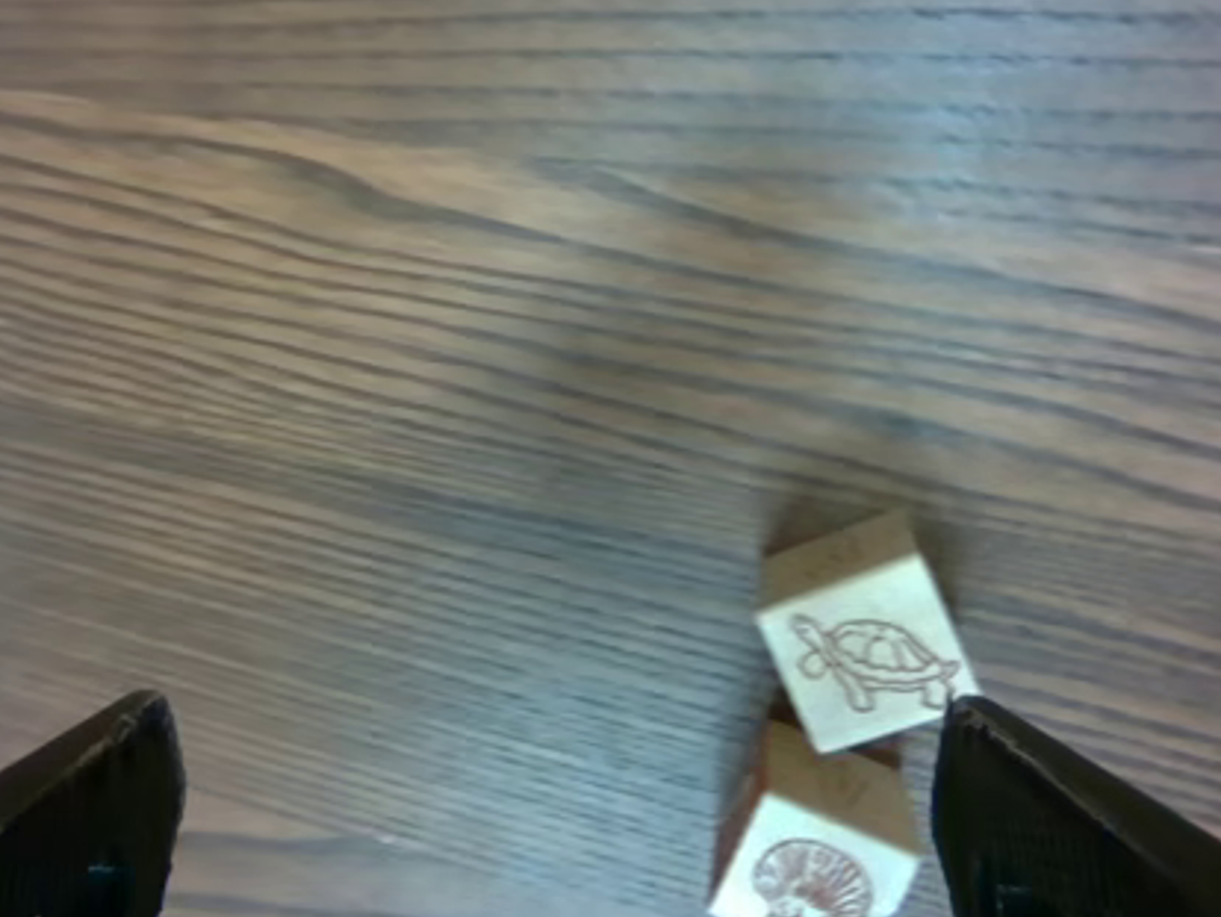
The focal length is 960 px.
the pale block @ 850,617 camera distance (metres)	0.173
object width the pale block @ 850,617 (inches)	1.3
